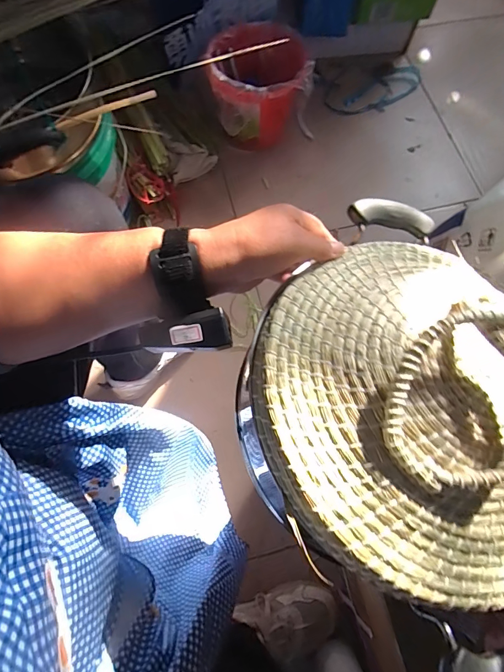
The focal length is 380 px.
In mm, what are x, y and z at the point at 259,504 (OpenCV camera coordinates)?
(15, 315, 731)

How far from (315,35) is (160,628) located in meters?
1.20

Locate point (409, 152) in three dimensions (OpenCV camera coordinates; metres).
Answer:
(0.402, -0.469, 0.972)

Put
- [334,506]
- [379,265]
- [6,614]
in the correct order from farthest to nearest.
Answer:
[379,265] > [334,506] > [6,614]

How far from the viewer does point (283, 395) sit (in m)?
0.26

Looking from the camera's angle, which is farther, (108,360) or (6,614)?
(108,360)

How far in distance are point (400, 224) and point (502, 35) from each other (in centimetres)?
130.9

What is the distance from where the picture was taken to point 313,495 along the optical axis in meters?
0.24

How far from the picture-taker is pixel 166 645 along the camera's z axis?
14.36 inches

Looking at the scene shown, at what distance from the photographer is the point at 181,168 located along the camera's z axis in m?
0.89

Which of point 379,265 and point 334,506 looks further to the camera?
point 379,265

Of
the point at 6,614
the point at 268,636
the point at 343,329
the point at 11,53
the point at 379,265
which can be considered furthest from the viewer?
the point at 11,53

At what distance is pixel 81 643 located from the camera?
29.6cm

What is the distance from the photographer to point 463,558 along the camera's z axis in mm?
243

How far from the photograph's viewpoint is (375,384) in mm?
258

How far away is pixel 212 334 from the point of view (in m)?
0.30

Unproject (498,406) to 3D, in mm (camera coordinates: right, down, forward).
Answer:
(165, 47, 260)

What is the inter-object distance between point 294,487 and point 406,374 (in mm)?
100

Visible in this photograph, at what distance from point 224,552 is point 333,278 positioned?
397 mm

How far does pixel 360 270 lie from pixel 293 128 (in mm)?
793

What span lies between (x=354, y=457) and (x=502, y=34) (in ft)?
5.12

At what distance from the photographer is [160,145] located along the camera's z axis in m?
0.90

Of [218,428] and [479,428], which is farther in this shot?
[218,428]
